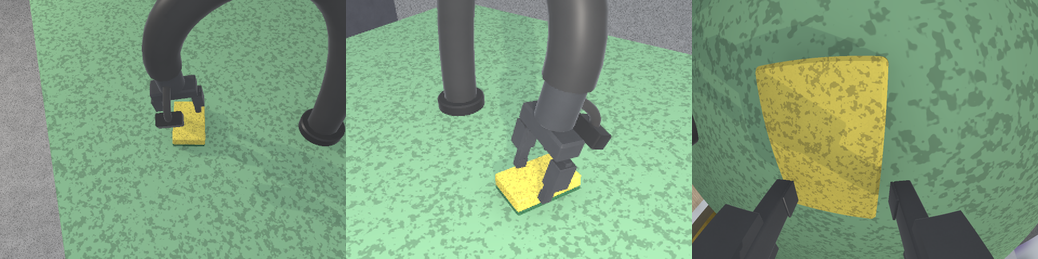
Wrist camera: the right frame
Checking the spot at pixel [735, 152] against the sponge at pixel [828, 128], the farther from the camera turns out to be the spot at pixel [735, 152].
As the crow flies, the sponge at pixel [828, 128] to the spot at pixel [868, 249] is 21.6 centimeters.
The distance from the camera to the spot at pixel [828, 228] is 16.9 centimeters.
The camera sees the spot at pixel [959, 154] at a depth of 9.5 centimeters.
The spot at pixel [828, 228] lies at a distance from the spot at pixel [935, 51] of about 21.3 centimeters.
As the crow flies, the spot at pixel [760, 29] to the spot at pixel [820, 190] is 11.8 centimeters.
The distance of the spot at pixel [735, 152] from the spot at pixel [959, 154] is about 22.1 centimeters.
